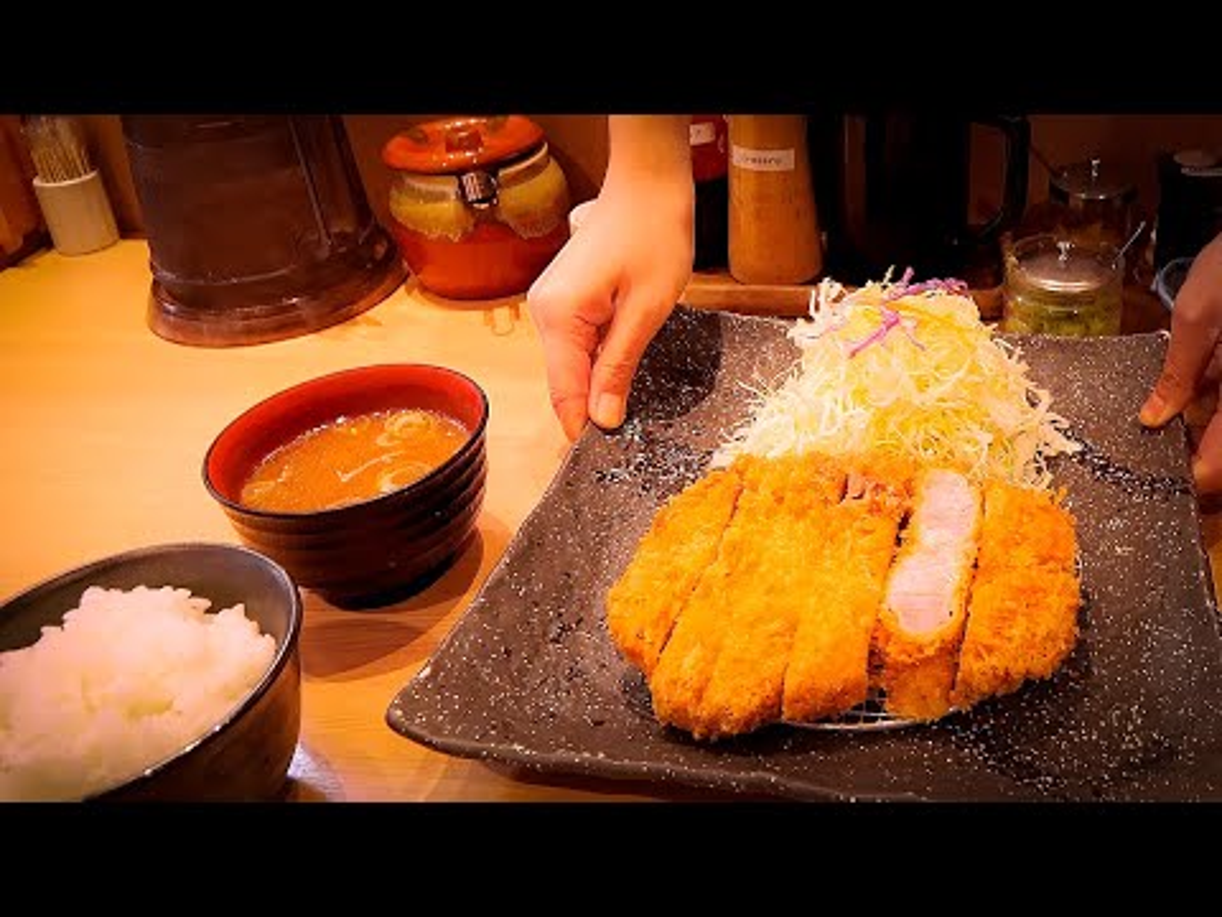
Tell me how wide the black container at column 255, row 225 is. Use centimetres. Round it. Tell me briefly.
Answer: 15 centimeters wide.
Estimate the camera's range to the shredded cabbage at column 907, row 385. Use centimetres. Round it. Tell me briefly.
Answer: The shredded cabbage at column 907, row 385 sits about 79 centimeters away.
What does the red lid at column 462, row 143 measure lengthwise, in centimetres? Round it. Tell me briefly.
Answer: Looks like 9 centimeters.
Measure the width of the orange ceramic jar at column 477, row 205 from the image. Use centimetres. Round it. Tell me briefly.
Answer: 11 centimeters
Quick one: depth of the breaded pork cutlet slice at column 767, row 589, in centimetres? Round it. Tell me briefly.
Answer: About 67 centimeters.
